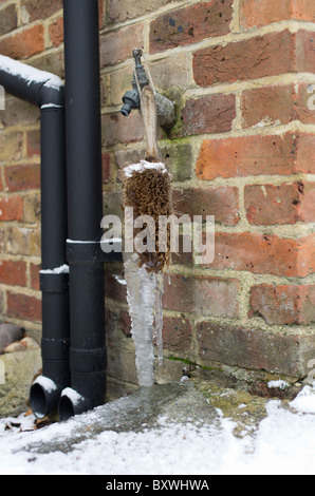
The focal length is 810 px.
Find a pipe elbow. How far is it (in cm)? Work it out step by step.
Location: (44, 397)
Edges: (40, 418), (47, 377)
Span in the image = √((47 − 40)² + (418 − 377)²) = 42 px
Physical span ≈ 7.5 cm
Depth = focal length × physical span / span in the image = 810 × 7.5 / 42 = 144.6 cm
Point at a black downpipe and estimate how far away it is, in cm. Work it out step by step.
Location: (53, 266)
Edges: (44, 416), (55, 108)
Span in the image = √((55 − 44)² + (416 − 108)²) = 308 px
Physical span ≈ 55.8 cm
Depth = focal length × physical span / span in the image = 810 × 55.8 / 308 = 146.7 cm
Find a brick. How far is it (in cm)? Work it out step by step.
Location: (245, 59)
Edges: (193, 70), (293, 49)
Span in the image = √((293 − 193)² + (70 − 49)²) = 102 px
Physical span ≈ 15.3 cm
Depth = focal length × physical span / span in the image = 810 × 15.3 / 102 = 121.5 cm
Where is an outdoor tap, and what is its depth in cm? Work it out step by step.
Location: (135, 96)
Edges: (132, 52), (166, 127)
Span in the image = √((166 − 132)² + (127 − 52)²) = 82 px
Physical span ≈ 12.6 cm
Depth = focal length × physical span / span in the image = 810 × 12.6 / 82 = 124.5 cm
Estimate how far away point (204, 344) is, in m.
1.29
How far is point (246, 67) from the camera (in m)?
1.22
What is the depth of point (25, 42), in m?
1.60
